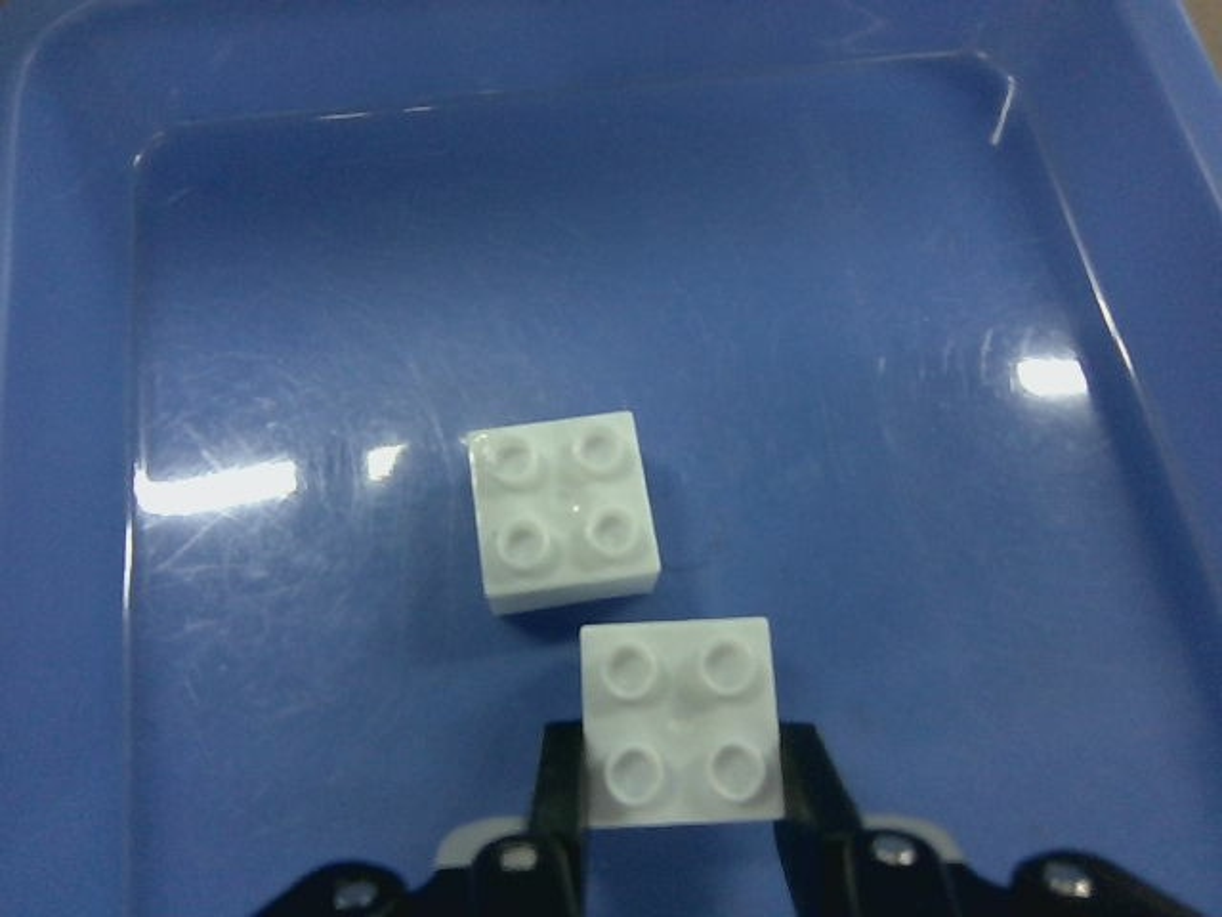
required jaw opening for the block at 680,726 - 31 millimeters
